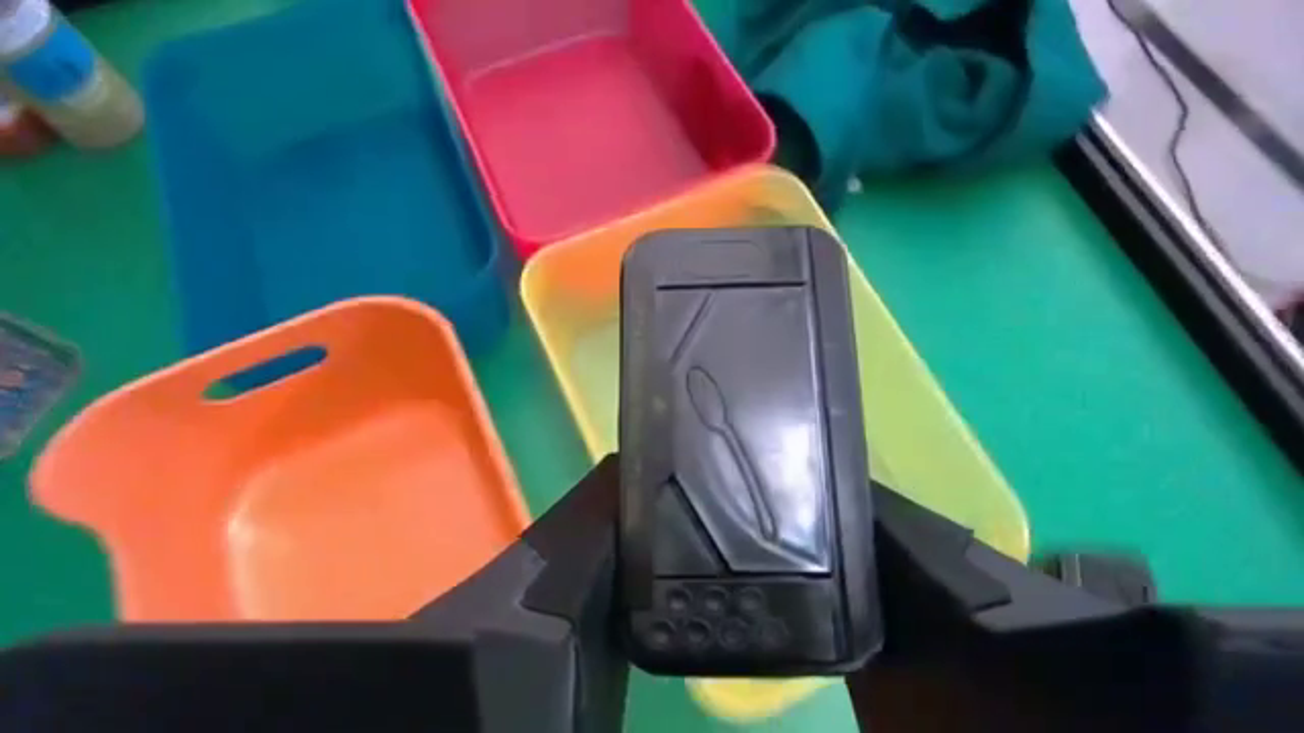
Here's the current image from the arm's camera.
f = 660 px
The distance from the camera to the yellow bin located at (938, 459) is 26 cm.
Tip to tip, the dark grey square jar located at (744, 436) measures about 6 cm.
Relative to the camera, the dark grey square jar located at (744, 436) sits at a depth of 8 cm.
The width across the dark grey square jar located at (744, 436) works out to 3 cm.
